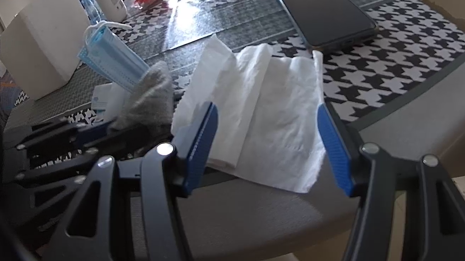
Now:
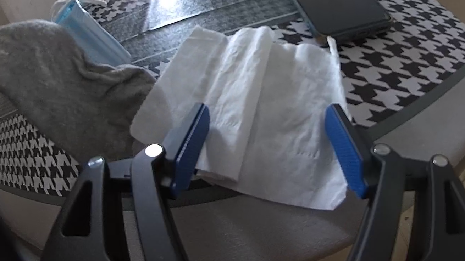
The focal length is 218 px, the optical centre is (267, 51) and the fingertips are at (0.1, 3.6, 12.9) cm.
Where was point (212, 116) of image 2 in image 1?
[219, 116]
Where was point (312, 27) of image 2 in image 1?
[305, 41]
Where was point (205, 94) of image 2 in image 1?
[215, 99]
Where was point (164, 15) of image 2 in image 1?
[180, 36]
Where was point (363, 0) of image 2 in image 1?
[352, 13]
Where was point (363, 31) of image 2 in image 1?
[349, 40]
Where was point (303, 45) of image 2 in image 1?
[296, 58]
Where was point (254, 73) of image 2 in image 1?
[253, 82]
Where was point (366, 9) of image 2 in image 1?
[354, 21]
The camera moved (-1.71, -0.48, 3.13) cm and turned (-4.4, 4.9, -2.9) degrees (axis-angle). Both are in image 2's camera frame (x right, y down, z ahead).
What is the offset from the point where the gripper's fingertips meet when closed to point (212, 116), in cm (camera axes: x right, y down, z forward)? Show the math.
Match in image 1: (219, 116)
Lens distortion: small
Without the rotation = (219, 116) rotated by (4.4, -4.9, 2.9) degrees = (197, 96)
Parallax in y = 96 − 116 = -20 px
Pixels from centre = 96 − 51 = 45 px
Depth = (focal length × move down − pixels from centre × move ahead) / parallax = (218 × (-0.48) − 45 × 3.13) / (-20) = (-104.64 − 140.85) / (-20) = -245.49 / (-20) = 12.3 cm
Right of the camera ≈ -3.3 cm
Down from the camera ≈ 3.9 cm
Offset = (right, down, depth) − fingertips = (-3.3, 3.9, 12.3) − (0.1, 3.6, 12.9) = (-3.4, 0.3, -0.6) cm
Is that point where the fingertips would close? maybe
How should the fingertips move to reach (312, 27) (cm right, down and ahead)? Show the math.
Match in image 1: (305, 41)
Lens distortion: small
Without the rotation = (305, 41) rotated by (4.4, -4.9, 2.9) degrees = (287, 26)
Parallax in x = 287 − 312 = -25 px
Pixels from centre = 287 − 267 = 20 px
Depth = (focal length × move right − pixels from centre × move ahead) / parallax = (218 × (-1.71) − 20 × 3.13) / (-25) = (-372.78 − 62.6) / (-25) = -435.38 / (-25) = 17.4 cm
Right of the camera = (x − centre x) × depth / focal length = (312 − 267) × 17.4 / 218 = 3.6 cm
Down from the camera = (y − centre y) × depth / focal length = (27 − 51) × 17.4 / 218 = -1.9 cm
Offset = (right, down, depth) − fingertips = (3.6, -1.9, 17.4) − (0.1, 3.6, 12.9) = (3.5, -5.5, 4.5) cm
Is that point where the fingertips would close? no
